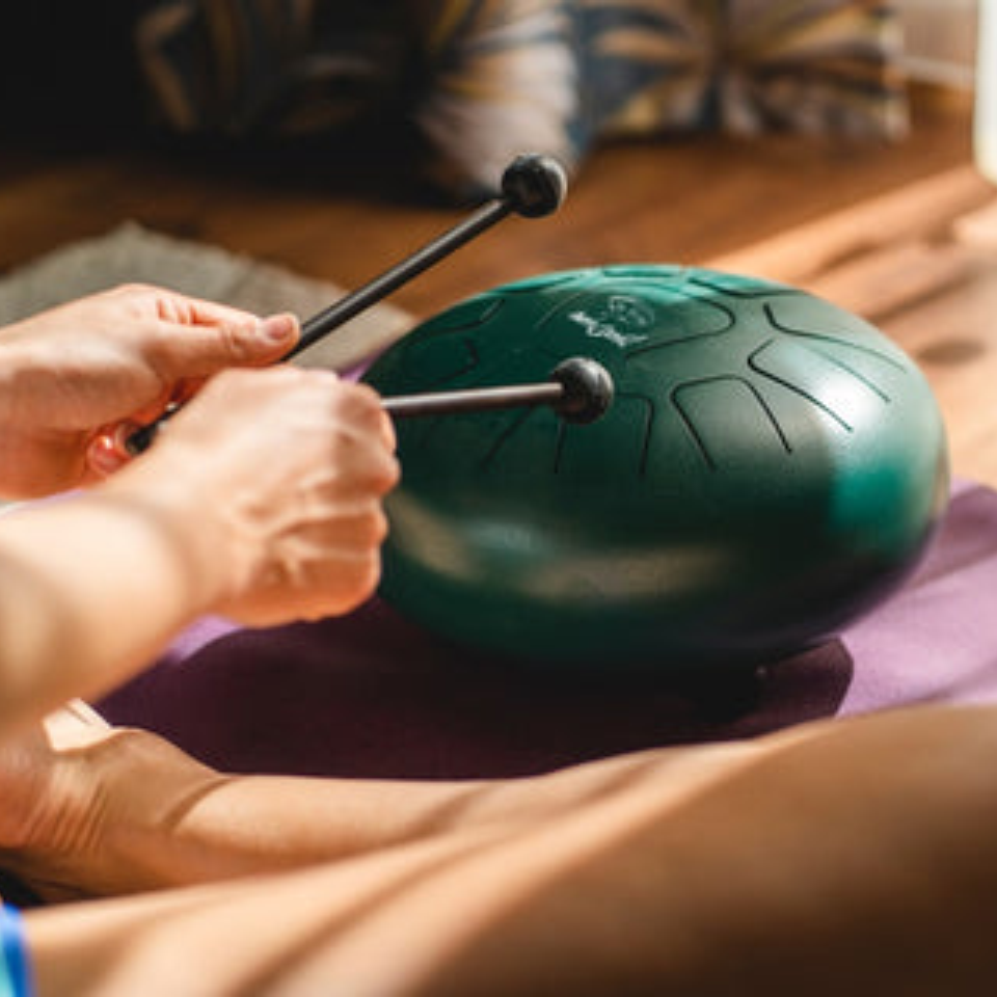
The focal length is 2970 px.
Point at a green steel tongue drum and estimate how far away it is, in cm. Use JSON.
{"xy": [665, 478], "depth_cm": 116.6}
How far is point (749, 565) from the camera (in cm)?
116.5
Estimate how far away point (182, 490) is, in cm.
89.4
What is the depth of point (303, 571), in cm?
92.8
